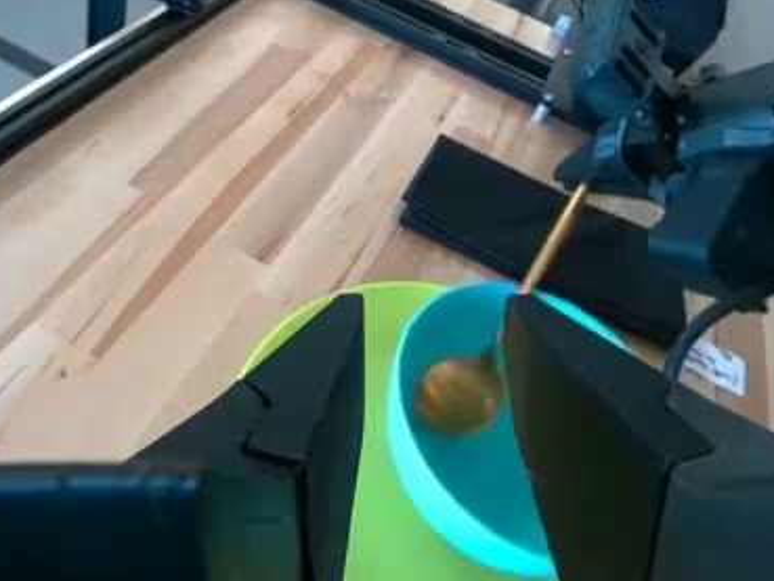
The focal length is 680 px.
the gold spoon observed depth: 344 millimeters
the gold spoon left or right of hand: right
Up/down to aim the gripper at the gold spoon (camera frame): down
